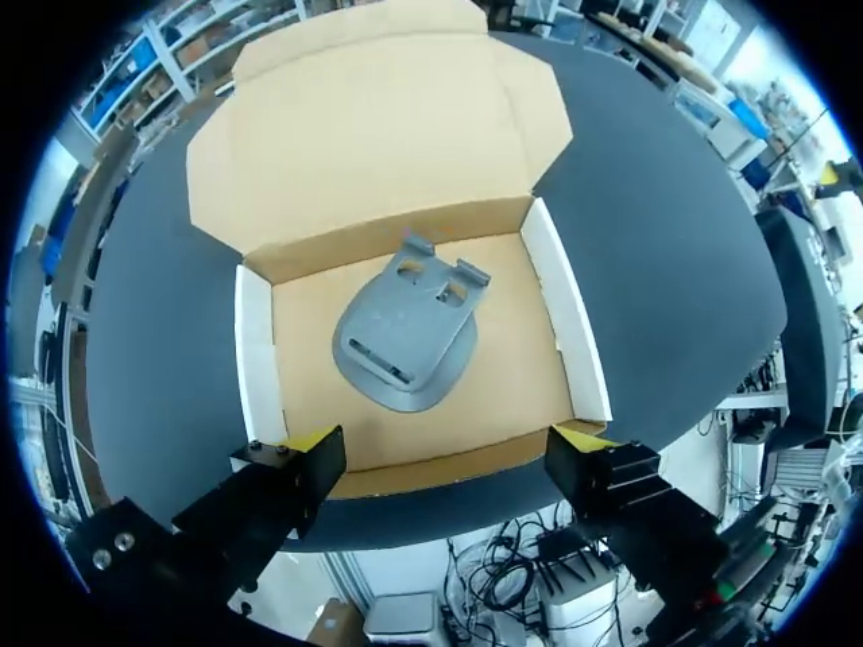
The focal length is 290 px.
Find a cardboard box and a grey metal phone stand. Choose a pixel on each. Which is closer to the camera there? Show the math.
Cardboard box: pixel (411, 477), depth ≈ 14.5 cm
Grey metal phone stand: pixel (406, 339), depth ≈ 16.8 cm
Depths: 14.5 < 16.8
Answer: cardboard box
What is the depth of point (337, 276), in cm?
19.1
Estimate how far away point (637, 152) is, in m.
0.235
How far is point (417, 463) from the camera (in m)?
0.165
